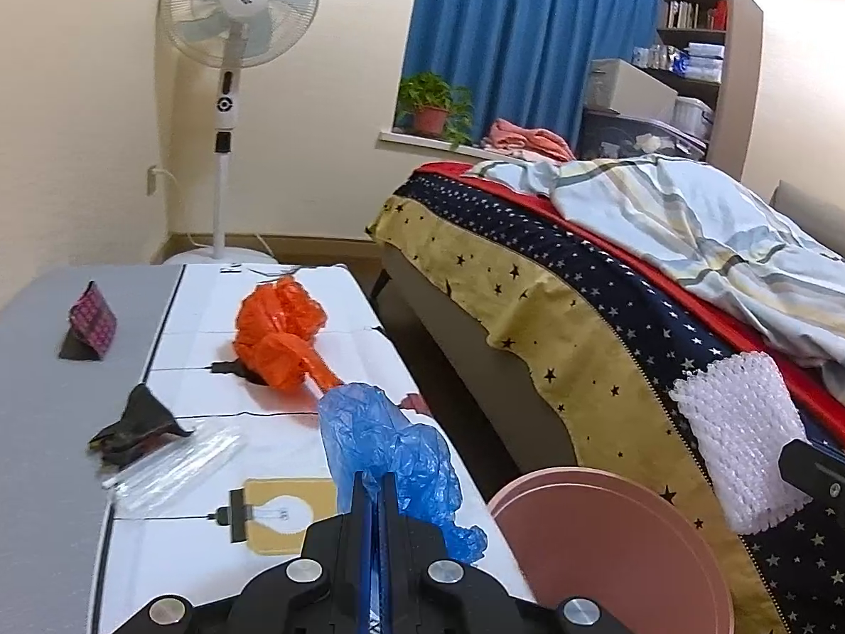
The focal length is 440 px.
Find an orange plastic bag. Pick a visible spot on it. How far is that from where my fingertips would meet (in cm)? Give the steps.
Where the fingertips would meet: pixel (375, 490), depth ≈ 13.1 cm
Orange plastic bag: pixel (278, 331), depth ≈ 34.7 cm
Forward = object depth - fingertip depth = 34.7 - 13.1 = 21.6 cm
Right of the fingertips ≈ -7.8 cm
Down from the fingertips ≈ -7.0 cm
Distance = sqrt(forward^2 + right^2 + down^2) = sqrt(21.6^2 + (-7.8)^2 + (-7.0)^2) = 24.0 cm
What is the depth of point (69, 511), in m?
0.214
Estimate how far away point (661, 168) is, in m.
0.575
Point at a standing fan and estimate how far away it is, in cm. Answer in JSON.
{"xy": [232, 89], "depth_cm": 102.4}
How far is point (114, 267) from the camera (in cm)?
52.6
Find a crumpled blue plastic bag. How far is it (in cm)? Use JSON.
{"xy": [396, 459], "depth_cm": 12.4}
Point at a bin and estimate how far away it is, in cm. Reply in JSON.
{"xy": [610, 551], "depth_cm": 37.8}
